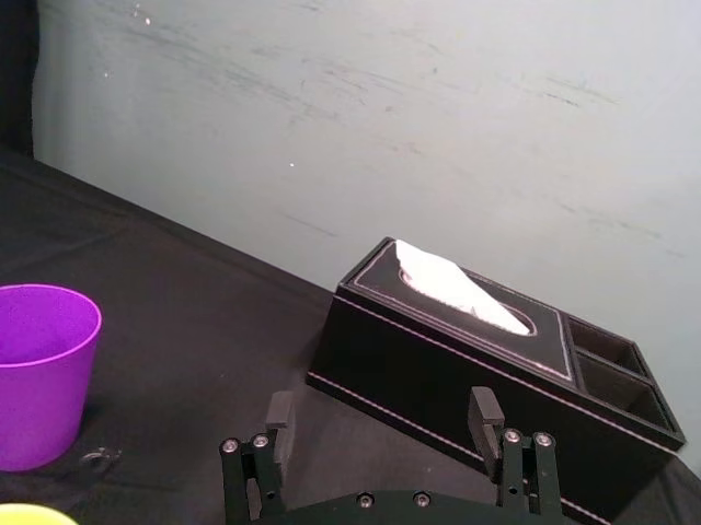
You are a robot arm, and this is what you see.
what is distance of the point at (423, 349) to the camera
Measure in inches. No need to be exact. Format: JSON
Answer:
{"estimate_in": 12}
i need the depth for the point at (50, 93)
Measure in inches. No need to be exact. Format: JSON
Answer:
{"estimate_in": 33}
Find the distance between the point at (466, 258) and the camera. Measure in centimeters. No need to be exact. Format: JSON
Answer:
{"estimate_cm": 68}
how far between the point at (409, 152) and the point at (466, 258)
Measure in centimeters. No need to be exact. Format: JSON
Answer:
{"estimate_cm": 19}
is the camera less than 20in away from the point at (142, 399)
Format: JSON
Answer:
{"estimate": true}
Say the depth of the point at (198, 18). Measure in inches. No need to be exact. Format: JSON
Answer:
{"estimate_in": 27}
